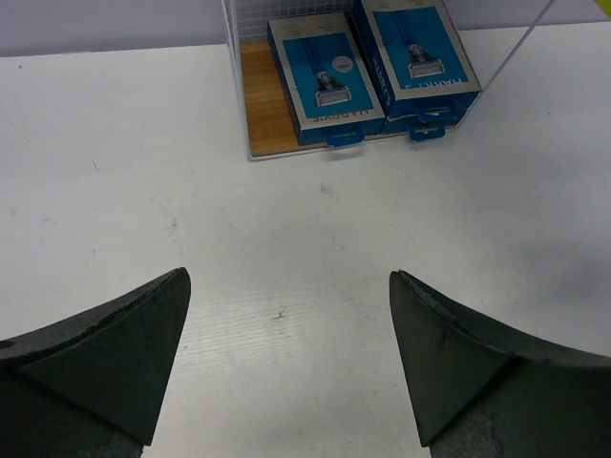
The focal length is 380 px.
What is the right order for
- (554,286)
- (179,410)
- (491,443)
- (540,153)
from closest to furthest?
(491,443), (179,410), (554,286), (540,153)

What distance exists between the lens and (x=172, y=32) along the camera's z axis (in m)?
0.533

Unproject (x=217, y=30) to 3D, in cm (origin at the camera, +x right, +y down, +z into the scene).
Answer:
(-12.5, -29.5, 54.0)

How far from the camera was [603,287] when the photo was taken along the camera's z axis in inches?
18.27

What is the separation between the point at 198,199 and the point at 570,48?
0.638 metres

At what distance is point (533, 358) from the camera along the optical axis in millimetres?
65

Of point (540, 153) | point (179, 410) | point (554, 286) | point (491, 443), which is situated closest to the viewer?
point (491, 443)

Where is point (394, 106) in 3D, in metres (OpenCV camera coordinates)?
(0.110, -0.153, 0.451)

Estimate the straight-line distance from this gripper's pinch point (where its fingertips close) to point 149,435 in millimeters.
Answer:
71

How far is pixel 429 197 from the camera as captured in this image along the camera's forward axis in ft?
1.612

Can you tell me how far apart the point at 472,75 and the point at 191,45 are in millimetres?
398

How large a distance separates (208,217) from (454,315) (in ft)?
1.309

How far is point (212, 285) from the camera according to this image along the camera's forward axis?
0.432 m

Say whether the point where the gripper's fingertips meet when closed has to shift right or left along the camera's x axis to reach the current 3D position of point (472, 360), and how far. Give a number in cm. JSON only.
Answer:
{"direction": "right", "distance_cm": 4.0}

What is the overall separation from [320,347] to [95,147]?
38.0cm

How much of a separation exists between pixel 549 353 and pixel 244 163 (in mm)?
452

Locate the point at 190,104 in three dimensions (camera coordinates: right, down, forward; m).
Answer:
(-0.156, -0.178, 0.515)

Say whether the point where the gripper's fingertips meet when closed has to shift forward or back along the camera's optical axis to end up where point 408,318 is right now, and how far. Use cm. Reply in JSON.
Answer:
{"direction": "back", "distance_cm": 2.5}

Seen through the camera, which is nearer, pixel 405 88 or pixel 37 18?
pixel 405 88

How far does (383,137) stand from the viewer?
1.680 ft

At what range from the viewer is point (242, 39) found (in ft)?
1.774

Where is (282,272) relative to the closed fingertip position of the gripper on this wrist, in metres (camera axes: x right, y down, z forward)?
(-0.020, 0.029, 0.294)

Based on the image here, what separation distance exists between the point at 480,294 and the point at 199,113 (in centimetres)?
43.3

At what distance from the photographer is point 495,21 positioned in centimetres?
60.0

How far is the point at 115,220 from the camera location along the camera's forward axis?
45.1 cm

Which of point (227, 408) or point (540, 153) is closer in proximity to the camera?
point (227, 408)

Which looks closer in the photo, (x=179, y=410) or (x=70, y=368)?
(x=70, y=368)
